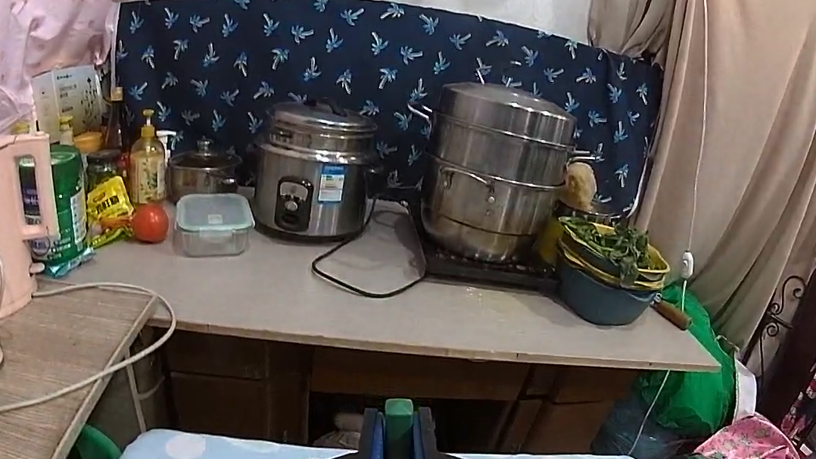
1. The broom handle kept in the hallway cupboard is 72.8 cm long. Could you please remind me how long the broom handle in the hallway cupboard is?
The broom handle is 72.8 cm long.
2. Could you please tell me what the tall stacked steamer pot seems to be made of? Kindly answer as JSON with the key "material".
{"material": "metal"}
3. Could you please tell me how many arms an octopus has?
An octopus has eight arms.
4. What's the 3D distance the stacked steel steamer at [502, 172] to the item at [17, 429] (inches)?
32.4
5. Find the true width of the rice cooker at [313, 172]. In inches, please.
8.9
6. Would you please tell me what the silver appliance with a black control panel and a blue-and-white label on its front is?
It appears to be a rice cooker.
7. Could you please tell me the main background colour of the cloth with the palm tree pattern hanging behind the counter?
Dark navy blue
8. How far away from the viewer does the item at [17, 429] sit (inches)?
13.9
